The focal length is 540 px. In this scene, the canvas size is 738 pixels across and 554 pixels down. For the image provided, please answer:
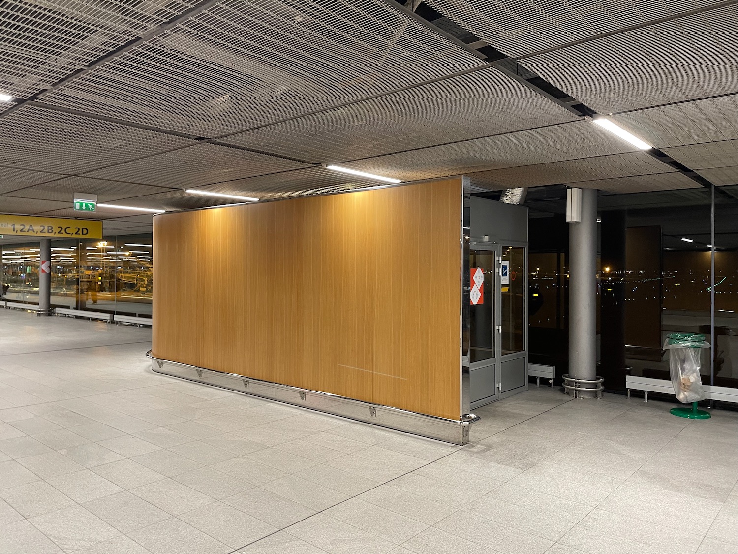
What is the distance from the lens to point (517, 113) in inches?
163

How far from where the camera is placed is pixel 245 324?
8.20m

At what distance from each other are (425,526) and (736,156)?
495 centimetres

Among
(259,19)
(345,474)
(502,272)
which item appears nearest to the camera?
(259,19)

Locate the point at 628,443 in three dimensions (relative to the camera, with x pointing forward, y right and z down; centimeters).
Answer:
(584, 282, 181)

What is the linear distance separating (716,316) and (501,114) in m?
5.60

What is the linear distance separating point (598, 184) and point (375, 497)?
541 centimetres

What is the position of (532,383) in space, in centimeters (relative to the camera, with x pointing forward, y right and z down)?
(909, 276, 180)

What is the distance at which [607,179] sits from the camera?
280 inches

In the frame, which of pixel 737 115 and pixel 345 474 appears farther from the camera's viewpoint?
pixel 345 474

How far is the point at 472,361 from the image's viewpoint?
7430mm

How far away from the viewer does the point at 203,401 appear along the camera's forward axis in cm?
763

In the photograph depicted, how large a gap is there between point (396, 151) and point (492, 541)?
3.64 meters

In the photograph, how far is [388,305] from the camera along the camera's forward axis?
6.44m

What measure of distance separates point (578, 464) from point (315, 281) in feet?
12.7

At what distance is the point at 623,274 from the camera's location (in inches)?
331

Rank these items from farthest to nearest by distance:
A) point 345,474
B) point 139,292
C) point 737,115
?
point 139,292 > point 345,474 > point 737,115

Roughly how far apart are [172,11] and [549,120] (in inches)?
116

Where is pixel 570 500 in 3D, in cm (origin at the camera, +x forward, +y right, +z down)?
(432, 162, 180)

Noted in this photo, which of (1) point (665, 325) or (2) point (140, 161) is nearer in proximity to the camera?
(2) point (140, 161)

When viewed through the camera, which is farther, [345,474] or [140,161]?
[140,161]

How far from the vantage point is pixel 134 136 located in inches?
192

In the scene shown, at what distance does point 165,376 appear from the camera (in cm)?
951
